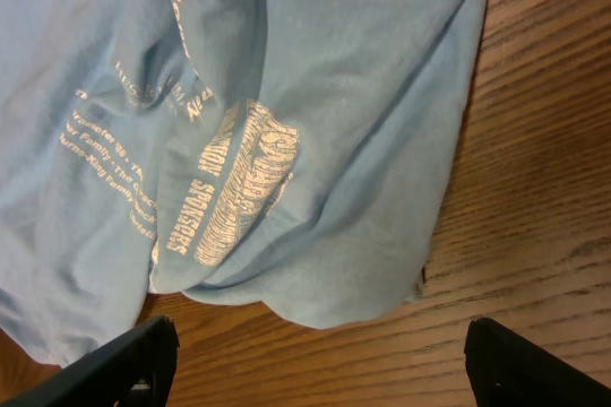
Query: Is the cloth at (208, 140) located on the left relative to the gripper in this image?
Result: yes
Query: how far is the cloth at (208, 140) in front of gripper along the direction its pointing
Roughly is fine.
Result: about 0.11m
